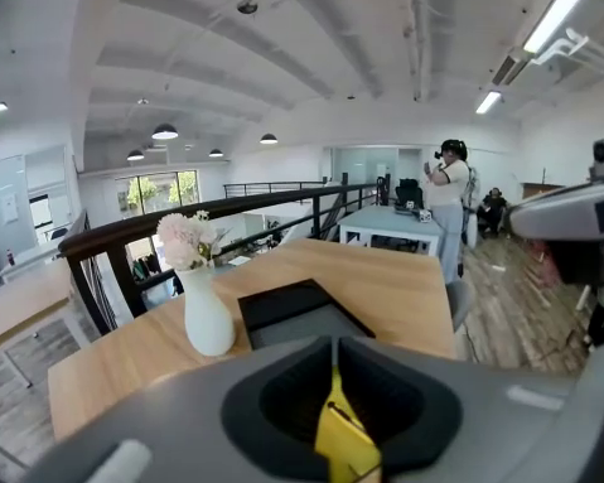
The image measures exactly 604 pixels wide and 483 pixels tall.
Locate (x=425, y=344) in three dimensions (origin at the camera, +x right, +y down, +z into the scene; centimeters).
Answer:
(27.0, 23.6, 33.9)

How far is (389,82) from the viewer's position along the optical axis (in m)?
3.649

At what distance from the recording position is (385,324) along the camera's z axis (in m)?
0.427

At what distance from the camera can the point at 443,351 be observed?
0.309 meters

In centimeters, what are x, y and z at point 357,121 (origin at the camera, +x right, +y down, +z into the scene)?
(154.8, -357.6, 491.4)

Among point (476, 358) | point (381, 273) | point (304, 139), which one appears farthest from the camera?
point (304, 139)

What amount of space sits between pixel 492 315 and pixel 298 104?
7158 millimetres

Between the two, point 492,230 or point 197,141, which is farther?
point 197,141

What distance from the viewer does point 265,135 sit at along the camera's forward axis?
17.484 feet

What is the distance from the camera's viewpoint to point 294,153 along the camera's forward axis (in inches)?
247.65

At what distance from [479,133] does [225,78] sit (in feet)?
21.961

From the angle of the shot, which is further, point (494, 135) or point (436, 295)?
point (494, 135)

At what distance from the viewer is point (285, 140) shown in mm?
6215

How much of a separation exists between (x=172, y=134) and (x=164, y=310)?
4068mm

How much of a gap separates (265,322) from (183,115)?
7292 millimetres

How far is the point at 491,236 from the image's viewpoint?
3.236 metres

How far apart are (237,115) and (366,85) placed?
413.6cm

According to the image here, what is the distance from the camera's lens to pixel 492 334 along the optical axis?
3.291 feet

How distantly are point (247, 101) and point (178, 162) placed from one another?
3.166 metres

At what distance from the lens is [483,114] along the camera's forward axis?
3109 mm

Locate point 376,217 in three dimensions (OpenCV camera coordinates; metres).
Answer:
(0.704, -0.232, 1.706)

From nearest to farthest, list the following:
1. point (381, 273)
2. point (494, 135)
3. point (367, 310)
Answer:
1. point (367, 310)
2. point (381, 273)
3. point (494, 135)

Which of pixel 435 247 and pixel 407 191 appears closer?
pixel 435 247
